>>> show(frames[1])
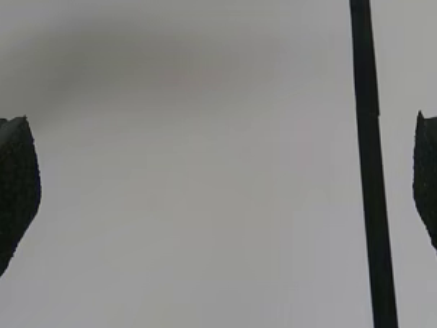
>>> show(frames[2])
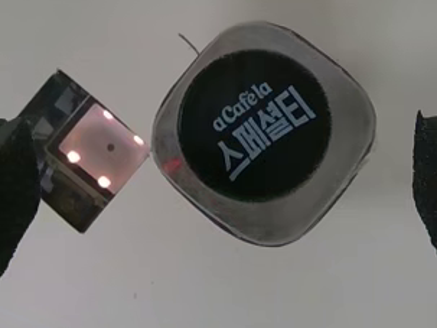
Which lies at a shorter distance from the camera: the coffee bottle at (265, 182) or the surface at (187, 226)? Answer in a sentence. The coffee bottle at (265, 182) is in front.
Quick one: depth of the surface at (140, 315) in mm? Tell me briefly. Somewhere near 315 mm.
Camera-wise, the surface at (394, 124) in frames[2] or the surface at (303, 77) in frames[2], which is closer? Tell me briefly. The surface at (303, 77) in frames[2], it seems.
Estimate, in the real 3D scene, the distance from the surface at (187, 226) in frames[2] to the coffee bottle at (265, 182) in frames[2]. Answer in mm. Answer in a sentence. They're about 169 mm apart.
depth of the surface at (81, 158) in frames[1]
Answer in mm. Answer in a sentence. The camera is 459 mm from the surface at (81, 158) in frames[1].
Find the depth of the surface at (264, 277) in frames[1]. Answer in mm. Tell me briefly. Around 425 mm.
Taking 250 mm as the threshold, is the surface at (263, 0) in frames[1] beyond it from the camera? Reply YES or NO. YES.
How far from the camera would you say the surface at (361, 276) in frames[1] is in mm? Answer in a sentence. The surface at (361, 276) in frames[1] sits about 423 mm away.
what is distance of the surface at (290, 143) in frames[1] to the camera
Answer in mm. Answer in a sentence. Its depth is about 456 mm.
